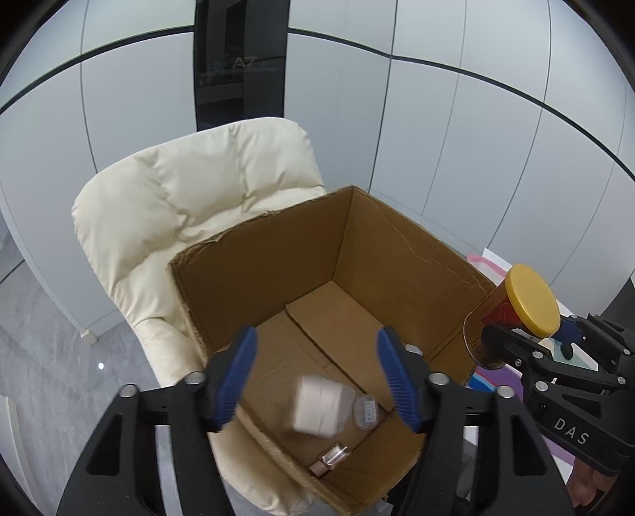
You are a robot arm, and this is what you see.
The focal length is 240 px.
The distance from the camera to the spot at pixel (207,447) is 4.7 centimeters.
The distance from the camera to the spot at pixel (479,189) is 105.4 centimeters.
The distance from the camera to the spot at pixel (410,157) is 129.2 centimeters.
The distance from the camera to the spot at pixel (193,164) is 37.1 centimeters.
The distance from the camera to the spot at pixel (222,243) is 25.9 centimeters.
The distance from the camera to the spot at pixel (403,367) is 8.2 centimeters.
